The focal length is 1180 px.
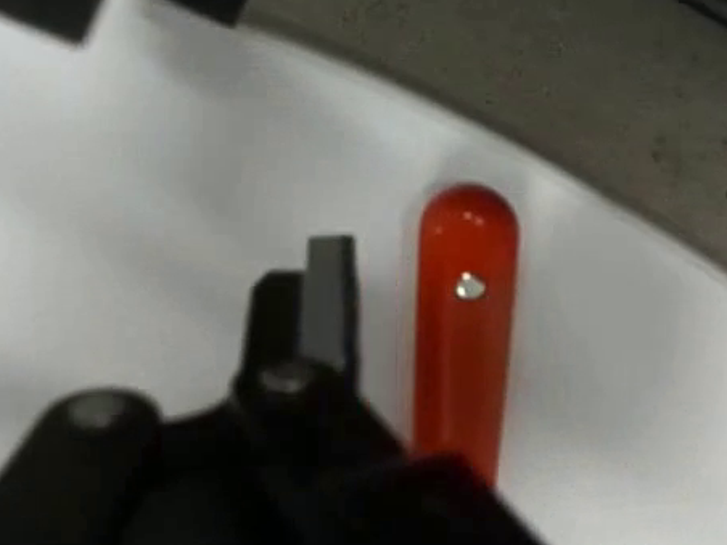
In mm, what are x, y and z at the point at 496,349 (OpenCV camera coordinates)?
(24, 14, 220)

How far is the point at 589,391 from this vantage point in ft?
0.741

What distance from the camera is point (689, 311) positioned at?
0.724ft

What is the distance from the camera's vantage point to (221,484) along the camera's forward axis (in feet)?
0.379

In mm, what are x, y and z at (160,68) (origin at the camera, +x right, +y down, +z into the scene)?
(-35, -35, 198)

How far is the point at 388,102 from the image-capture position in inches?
8.03

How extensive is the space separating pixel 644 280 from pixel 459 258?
3.5 centimetres

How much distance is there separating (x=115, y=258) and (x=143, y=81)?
3.4 cm

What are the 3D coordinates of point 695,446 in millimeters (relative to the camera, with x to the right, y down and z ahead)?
(63, 33, 229)

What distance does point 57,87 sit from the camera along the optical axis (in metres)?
0.199

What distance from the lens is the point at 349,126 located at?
204 millimetres

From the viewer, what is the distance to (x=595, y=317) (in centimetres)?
22.1

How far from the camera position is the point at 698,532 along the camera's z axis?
0.236 metres

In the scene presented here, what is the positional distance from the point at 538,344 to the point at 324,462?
0.118 m

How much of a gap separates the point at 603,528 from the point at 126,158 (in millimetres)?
117

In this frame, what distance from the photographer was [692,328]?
22.2cm

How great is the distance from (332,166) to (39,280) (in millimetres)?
57

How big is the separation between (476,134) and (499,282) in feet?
0.089
